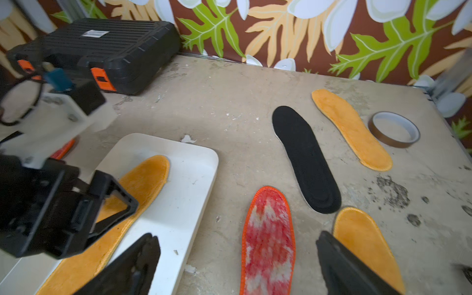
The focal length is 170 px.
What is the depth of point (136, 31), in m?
0.47
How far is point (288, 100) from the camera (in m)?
0.42
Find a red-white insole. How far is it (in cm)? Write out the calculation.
Pixel: (268, 237)
Opposite edges: (242, 240), (295, 242)
Size in pixels = √((295 - 242)² + (242 - 240)²) = 53 px
Real size ≈ 7.3 cm
Depth = focal length · real size / size in pixels = 170 · 7.3 / 53 = 23.4 cm
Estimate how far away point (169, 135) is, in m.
0.36
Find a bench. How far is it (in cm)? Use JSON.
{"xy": [229, 101], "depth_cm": 42.3}
